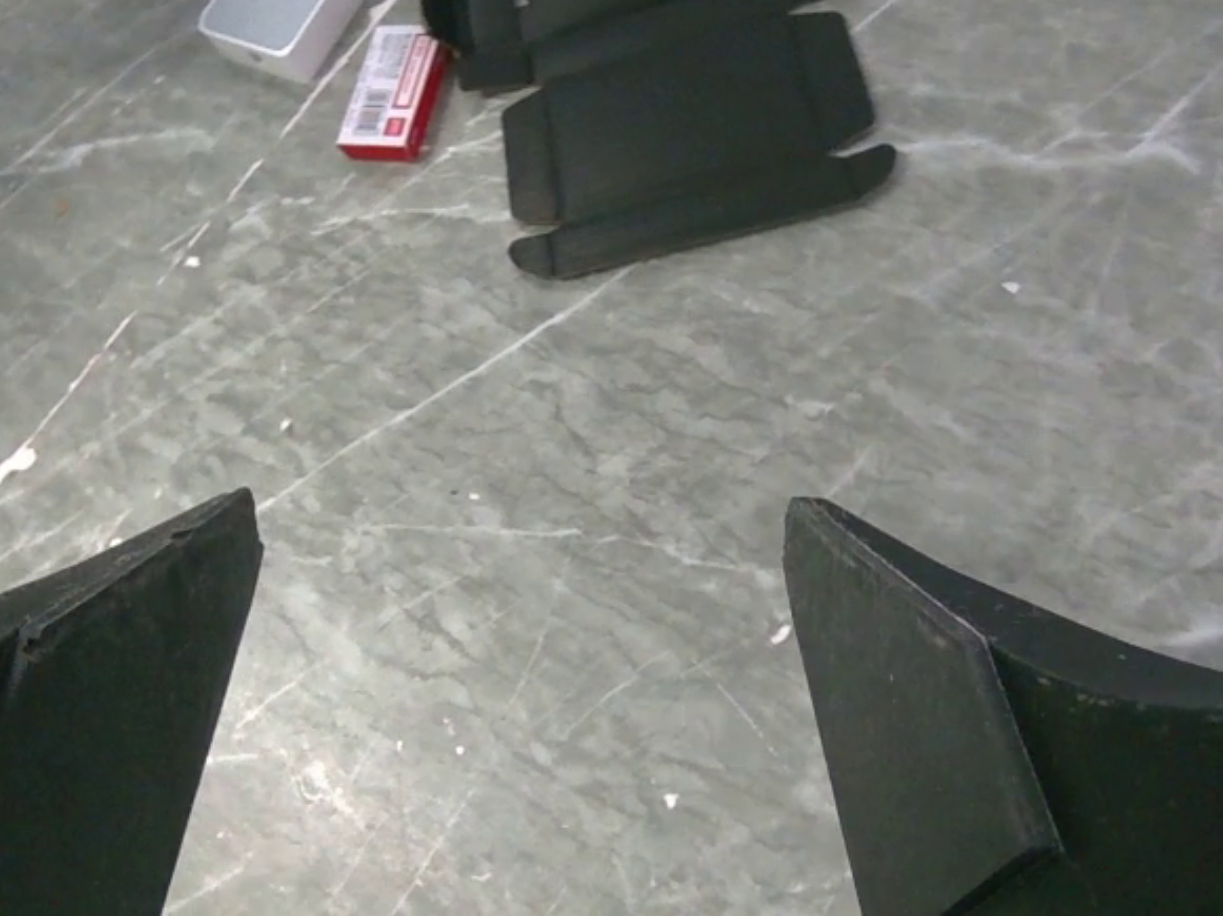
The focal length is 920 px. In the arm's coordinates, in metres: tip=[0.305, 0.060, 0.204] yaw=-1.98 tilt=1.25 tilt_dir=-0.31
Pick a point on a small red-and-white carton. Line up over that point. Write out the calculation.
Small red-and-white carton: at (392, 104)
Spot straight below the gripper: (695, 651)
Gap right in the picture ≈ -0.127 m
Gap up in the picture ≈ 0.253 m
Picture right, in the arm's axes = (cos(yaw), sin(yaw)) = (cos(-1.98), sin(-1.98)) = (-0.398, -0.917)
Picture up, in the arm's axes = (-sin(yaw), cos(yaw)) = (0.917, -0.398)
Move = gap right * picture right + gap up * picture up = -0.127 * (-0.398, -0.917) + 0.253 * (0.917, -0.398) = (0.283, 0.016) m
New position = tip + move = (0.305, 0.060) + (0.283, 0.016) = (0.588, 0.076) m
Length of the move = sqrt(0.283^2 + 0.016^2) = 0.283 m
Lined up already (within 0.02 m)? 0.283 >= 0.02, so no
